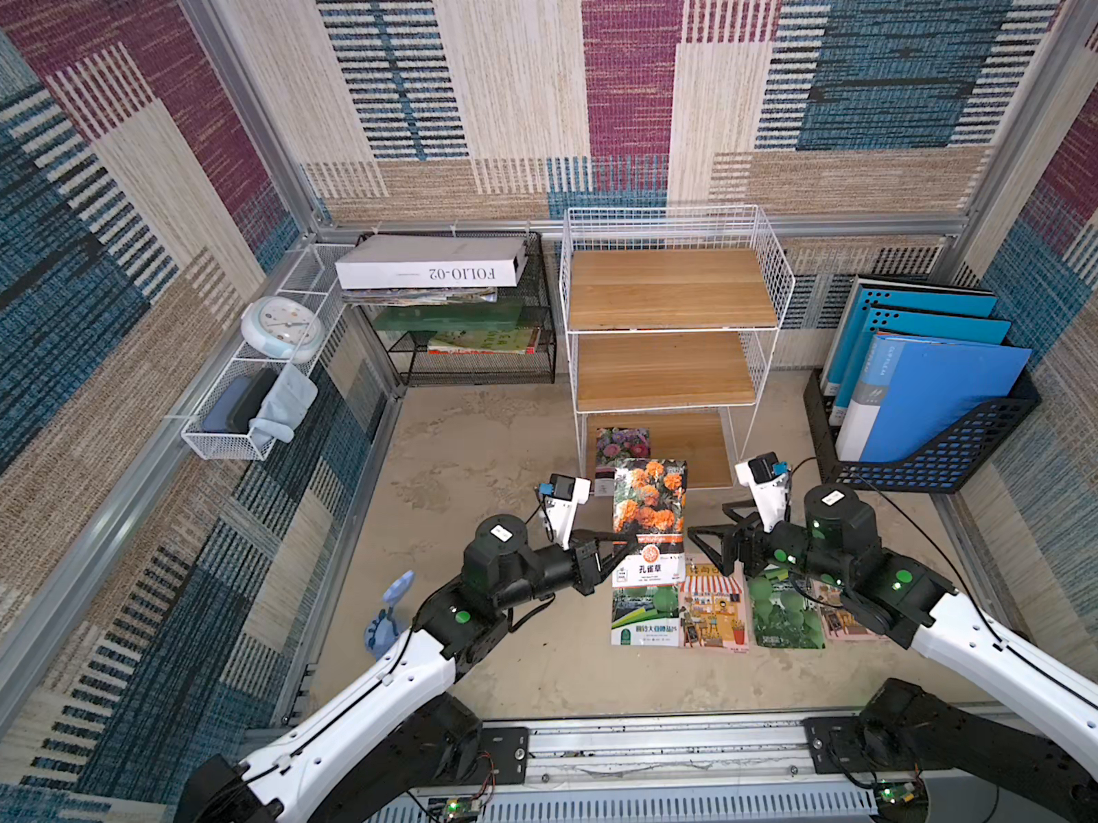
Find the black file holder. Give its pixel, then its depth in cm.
(945, 459), 94.0 cm
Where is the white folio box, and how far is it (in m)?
(369, 260), 0.841 m
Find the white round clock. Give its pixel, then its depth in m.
(283, 328), 0.765 m
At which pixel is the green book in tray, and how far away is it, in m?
(503, 316), 1.033 m
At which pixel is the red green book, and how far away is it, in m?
(508, 341), 1.028 m
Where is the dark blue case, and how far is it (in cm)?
(239, 400), 66.2 cm
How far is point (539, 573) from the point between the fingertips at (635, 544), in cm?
14.4
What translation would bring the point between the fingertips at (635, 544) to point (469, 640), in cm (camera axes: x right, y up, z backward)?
-17.8, -6.6, 16.1
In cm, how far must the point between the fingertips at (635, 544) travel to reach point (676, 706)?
28.5
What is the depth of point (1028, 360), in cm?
84.6
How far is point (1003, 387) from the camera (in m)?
0.884
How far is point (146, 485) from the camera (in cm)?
59.5
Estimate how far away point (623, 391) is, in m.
0.869
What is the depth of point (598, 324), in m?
0.717
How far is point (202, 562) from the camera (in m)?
0.705
